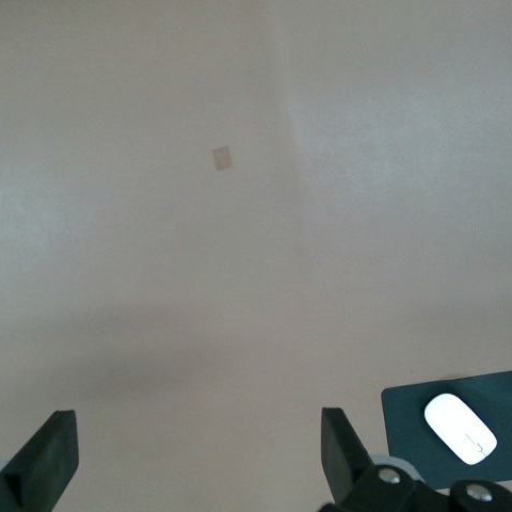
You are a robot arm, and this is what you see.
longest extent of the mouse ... 10.4 cm
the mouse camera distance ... 56.3 cm
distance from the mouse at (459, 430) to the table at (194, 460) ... 37.5 cm
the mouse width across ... 5.7 cm
